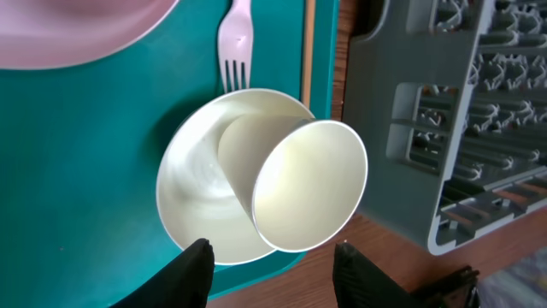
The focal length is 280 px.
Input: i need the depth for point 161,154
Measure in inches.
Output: 7.6
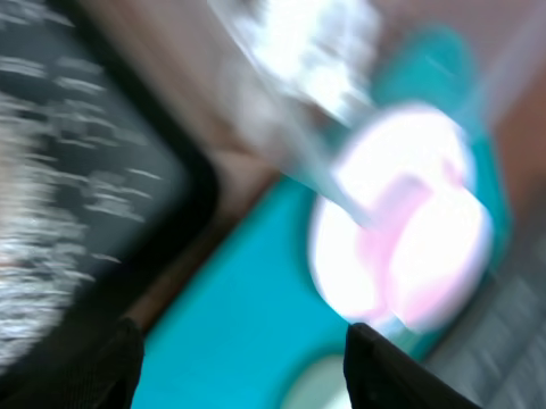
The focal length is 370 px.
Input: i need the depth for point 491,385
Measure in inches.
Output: 18.0
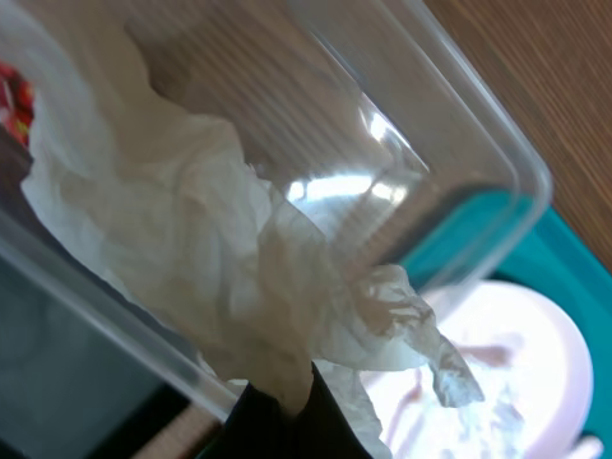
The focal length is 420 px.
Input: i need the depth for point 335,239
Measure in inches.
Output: 11.1
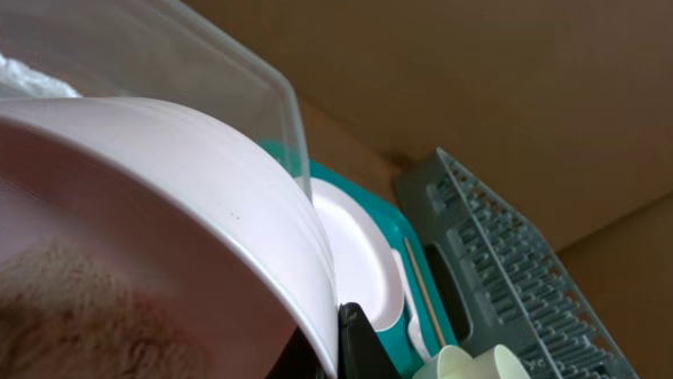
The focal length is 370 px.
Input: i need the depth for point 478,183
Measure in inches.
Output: 30.0
